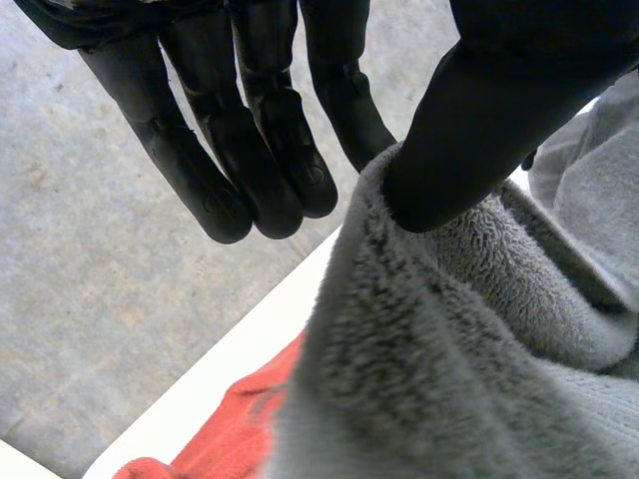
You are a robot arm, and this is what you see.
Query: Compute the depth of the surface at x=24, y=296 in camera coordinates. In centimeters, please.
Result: 61.3
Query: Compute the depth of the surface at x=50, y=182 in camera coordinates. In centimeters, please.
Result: 60.8
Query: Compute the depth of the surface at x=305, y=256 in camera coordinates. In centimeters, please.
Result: 80.8
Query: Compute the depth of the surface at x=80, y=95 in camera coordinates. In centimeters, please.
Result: 61.0
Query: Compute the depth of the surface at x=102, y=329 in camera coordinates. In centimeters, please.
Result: 66.5
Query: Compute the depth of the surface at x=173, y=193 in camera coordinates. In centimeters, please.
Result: 68.8
